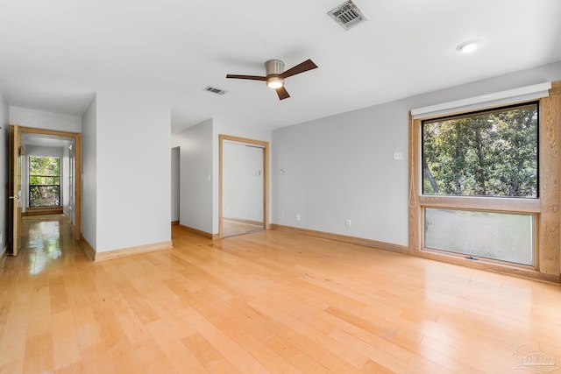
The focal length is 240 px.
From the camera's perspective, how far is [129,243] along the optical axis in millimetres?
3723

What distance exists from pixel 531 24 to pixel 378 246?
3.18 m

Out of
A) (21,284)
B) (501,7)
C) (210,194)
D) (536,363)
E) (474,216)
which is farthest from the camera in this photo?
(210,194)

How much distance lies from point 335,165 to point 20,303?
4.50 metres

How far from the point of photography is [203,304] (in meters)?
2.26

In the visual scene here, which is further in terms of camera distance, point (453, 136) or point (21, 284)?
point (453, 136)

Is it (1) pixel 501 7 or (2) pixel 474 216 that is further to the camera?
(2) pixel 474 216

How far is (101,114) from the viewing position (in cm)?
349

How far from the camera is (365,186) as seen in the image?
4.29 m

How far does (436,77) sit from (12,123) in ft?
21.6

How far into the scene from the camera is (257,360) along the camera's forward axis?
1.54m

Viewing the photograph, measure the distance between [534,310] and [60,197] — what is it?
12.5 metres

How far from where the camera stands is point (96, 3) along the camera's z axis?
179 centimetres

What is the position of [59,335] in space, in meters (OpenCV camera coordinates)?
(-1.62, 1.08, 1.78)

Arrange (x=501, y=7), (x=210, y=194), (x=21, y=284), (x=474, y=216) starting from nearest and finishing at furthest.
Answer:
1. (x=501, y=7)
2. (x=21, y=284)
3. (x=474, y=216)
4. (x=210, y=194)

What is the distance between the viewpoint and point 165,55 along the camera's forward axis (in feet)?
8.21

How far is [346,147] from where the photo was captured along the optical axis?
14.9 feet

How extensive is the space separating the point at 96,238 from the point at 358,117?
4.54 m

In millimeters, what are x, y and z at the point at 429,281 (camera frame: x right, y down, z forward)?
(1706, 1081, 2791)

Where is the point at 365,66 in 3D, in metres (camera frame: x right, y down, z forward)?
(0.97, -1.38, 2.79)

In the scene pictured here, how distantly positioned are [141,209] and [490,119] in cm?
514

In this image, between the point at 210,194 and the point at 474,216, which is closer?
the point at 474,216

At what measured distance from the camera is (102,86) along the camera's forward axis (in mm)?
3291
